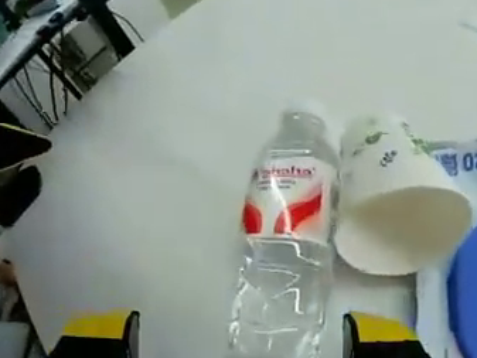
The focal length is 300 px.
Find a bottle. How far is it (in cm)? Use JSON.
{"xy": [288, 211], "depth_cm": 14.6}
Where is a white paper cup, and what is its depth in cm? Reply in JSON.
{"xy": [404, 215], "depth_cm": 12.1}
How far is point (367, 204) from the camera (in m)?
0.122
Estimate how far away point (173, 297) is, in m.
0.198
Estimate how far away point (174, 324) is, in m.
0.187
